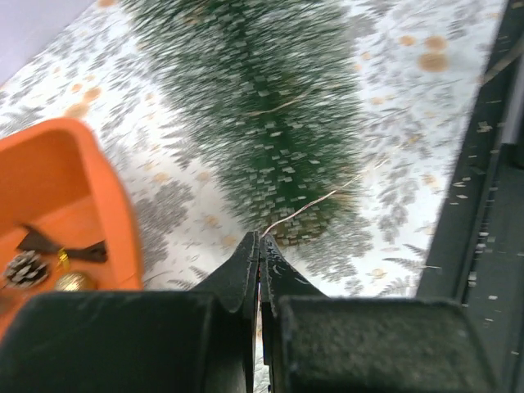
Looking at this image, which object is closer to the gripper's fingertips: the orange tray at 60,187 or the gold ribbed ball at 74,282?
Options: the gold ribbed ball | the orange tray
the gold ribbed ball

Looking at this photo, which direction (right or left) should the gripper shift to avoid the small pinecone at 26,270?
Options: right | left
right

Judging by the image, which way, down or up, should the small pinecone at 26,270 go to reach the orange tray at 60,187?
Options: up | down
up

